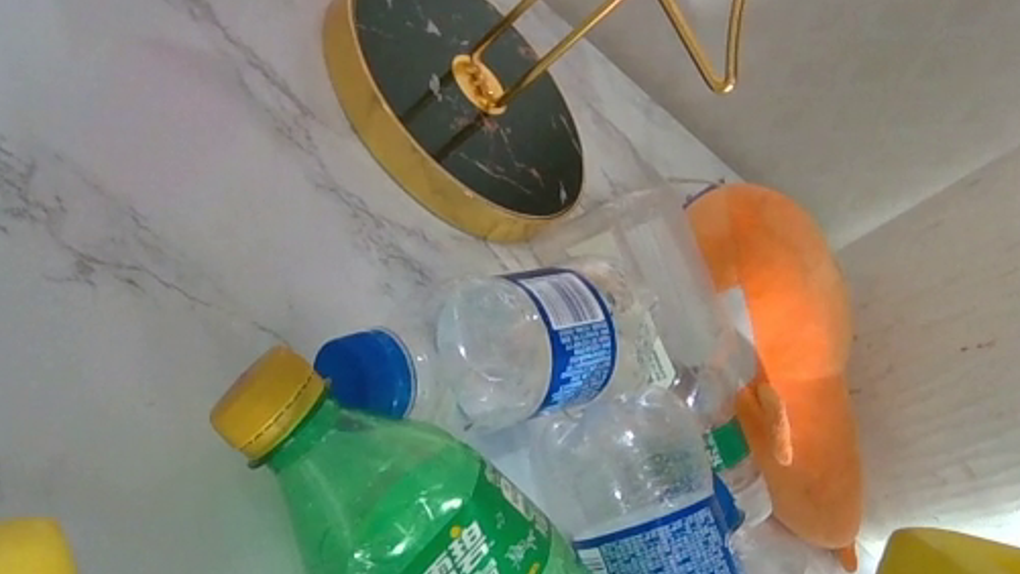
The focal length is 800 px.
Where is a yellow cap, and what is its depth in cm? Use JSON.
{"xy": [275, 393], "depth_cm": 20.6}
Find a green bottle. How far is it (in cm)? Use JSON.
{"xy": [430, 554], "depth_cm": 20.8}
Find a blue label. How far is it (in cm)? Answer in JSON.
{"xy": [674, 560], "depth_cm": 28.0}
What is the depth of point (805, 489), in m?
0.408
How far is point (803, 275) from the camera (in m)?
0.396
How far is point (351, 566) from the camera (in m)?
0.207
